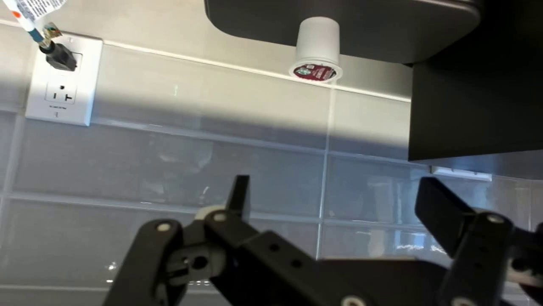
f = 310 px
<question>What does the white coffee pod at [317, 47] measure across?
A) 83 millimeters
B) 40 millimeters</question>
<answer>B</answer>
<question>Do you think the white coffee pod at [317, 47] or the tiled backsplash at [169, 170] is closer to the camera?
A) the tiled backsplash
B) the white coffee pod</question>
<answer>B</answer>
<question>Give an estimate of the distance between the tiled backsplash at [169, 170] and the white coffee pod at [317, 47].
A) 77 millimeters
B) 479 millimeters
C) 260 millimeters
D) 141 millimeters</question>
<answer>C</answer>
